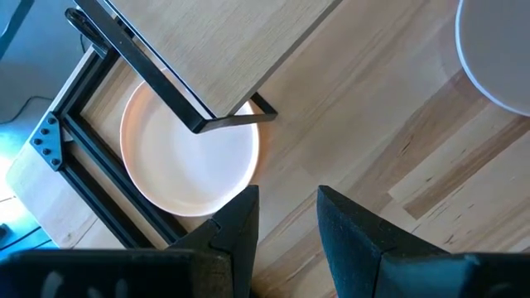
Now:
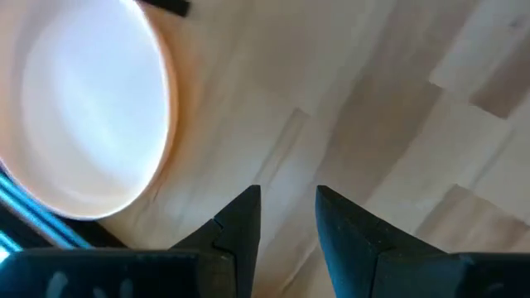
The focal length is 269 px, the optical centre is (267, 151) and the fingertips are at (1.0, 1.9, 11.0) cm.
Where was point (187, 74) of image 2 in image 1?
[265, 147]
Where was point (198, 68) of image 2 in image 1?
[273, 146]
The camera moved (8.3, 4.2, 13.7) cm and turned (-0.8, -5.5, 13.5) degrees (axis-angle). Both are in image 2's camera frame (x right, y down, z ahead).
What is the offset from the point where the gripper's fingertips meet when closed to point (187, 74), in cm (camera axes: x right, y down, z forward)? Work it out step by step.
Same point in image 1: (265, 147)
Lens distortion: small
Corrected for the turn = (265, 147) rotated by (0.8, 5.5, -13.5) degrees = (289, 141)
Shift in x = 289 - 187 = 102 px
Pixels from centre = 289 - 267 = 22 px
Depth = (focal length * move right - pixels from centre * move ahead) / shift = (269 * 8.3 - 22 * 13.7) / 102 = (2232.7 - 301.4) / 102 = 1931.3 / 102 = 18.9 cm
Right of the camera = (x - centre x) * depth / focal length = (187 - 267) * 18.9 / 269 = -5.6 cm
Down from the camera = (y - centre y) * depth / focal length = (74 - 151) * 18.9 / 269 = -5.4 cm
Offset = (right, down, depth) - fingertips = (-5.6, -5.4, 18.9) - (1.0, 1.9, 11.0) = (-6.6, -7.3, 7.9) cm
Is that point where the fingertips would close? no
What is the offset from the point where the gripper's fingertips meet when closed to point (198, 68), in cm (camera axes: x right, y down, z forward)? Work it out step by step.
Same point in image 1: (273, 146)
Lens distortion: small
Corrected for the turn = (273, 146) rotated by (0.8, 5.5, -13.5) degrees = (297, 138)
Shift in x = 297 - 198 = 99 px
Pixels from centre = 297 - 267 = 30 px
Depth = (focal length * move right - pixels from centre * move ahead) / shift = (269 * 8.3 - 30 * 13.7) / 99 = (2232.7 - 411) / 99 = 1821.7 / 99 = 18.4 cm
Right of the camera = (x - centre x) * depth / focal length = (198 - 267) * 18.4 / 269 = -4.7 cm
Down from the camera = (y - centre y) * depth / focal length = (68 - 151) * 18.4 / 269 = -5.7 cm
Offset = (right, down, depth) - fingertips = (-4.7, -5.7, 18.4) - (1.0, 1.9, 11.0) = (-5.7, -7.6, 7.4) cm
Is that point where the fingertips would close? no
